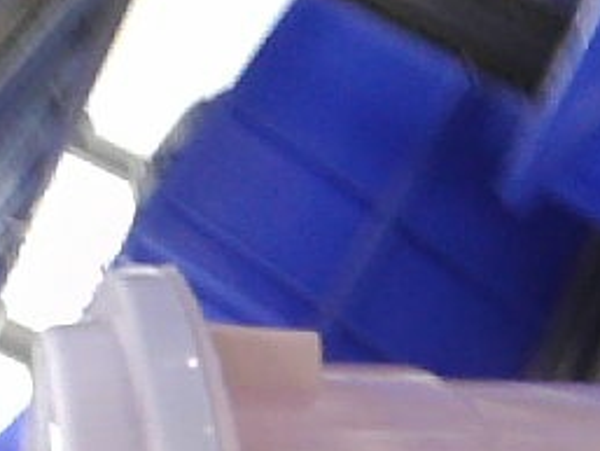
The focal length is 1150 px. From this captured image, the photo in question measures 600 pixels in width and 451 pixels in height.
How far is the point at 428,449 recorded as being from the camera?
0.148 m

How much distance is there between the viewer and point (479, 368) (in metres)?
0.782

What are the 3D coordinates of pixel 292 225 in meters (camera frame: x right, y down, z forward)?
(-0.005, 0.000, 0.784)

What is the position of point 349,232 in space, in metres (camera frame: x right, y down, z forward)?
(0.033, 0.005, 0.782)

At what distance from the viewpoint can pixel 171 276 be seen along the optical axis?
140 mm

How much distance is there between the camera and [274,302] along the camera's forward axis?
74.7cm

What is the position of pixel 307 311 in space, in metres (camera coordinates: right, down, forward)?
(0.005, 0.056, 0.753)

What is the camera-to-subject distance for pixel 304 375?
0.499 ft

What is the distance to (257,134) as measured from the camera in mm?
793

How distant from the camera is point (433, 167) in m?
0.815

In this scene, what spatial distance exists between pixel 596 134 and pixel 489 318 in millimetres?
275

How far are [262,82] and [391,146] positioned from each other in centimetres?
9.9

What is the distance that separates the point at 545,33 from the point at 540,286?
0.559 ft

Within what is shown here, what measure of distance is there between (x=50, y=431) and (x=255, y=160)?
0.665 meters

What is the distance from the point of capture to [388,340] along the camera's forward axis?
768mm

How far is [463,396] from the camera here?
0.163 m

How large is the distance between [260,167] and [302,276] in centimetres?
8.2
